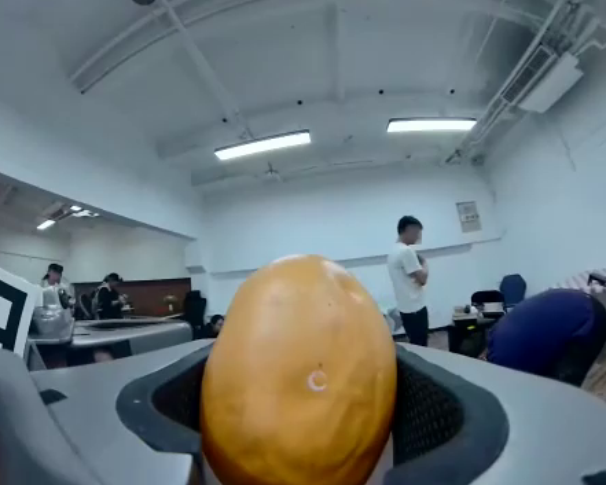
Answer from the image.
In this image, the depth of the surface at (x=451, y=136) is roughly 3.1 m.
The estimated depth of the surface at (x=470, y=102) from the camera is 2.3 m.
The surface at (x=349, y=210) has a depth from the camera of 3.7 m.
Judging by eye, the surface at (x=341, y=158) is 3.5 m from the camera.
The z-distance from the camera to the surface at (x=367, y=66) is 2.0 m.
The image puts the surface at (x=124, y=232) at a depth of 4.6 m.
